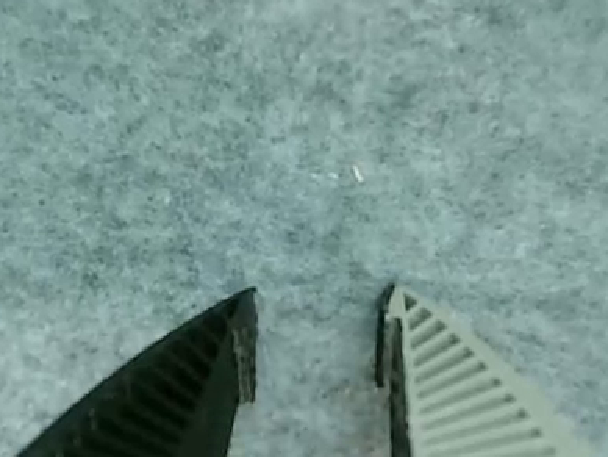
Operator: Is the grey mat at (253, 19) less than 0.07 m from the camera? Yes or no?
Robot: No
Operator: How much distance separates the camera from the spot at (460, 432)? In metres, please.
Robot: Roughly 0.089 m
Operator: Compare the spot at (507, 388) with the spot at (19, 249): which one is closer to the camera?
Robot: The spot at (507, 388)
